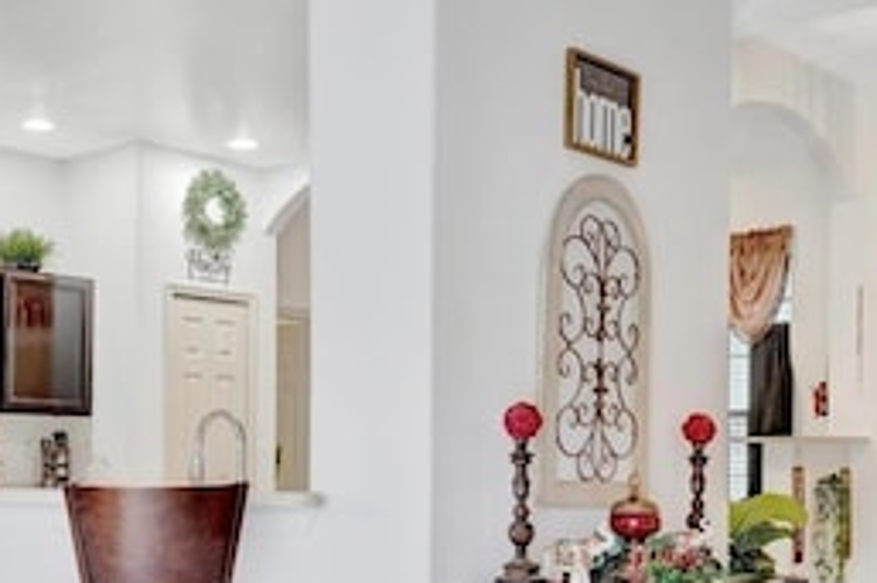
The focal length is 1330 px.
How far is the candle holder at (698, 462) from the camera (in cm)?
422.1
